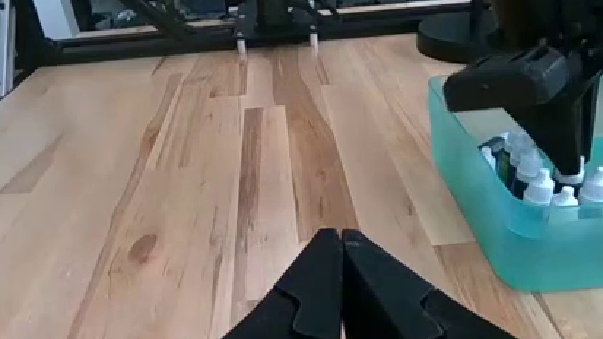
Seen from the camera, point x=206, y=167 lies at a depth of 42.5 centimeters.
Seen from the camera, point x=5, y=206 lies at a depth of 39.4 centimeters.
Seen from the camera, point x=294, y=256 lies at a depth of 31.7 centimeters.
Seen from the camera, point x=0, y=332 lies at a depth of 27.8 centimeters.
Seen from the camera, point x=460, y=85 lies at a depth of 24.9 centimeters.
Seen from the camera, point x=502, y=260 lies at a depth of 27.5 centimeters.
